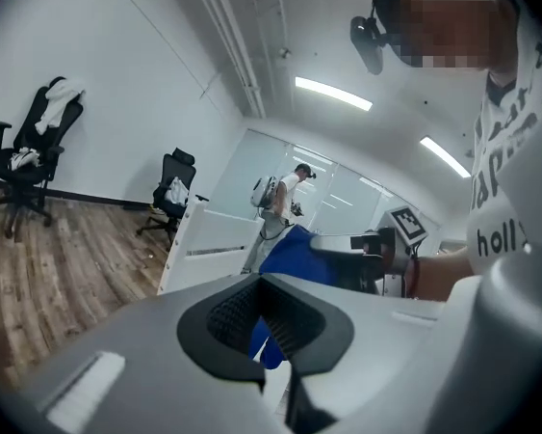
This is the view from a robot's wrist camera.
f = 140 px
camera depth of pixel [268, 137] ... 2.99 m.
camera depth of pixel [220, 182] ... 3.08 m.
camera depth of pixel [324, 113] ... 2.82 m.
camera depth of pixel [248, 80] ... 1.88 m.
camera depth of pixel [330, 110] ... 2.75 m.
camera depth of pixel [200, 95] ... 1.70 m.
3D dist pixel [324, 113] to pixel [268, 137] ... 1.48 m.
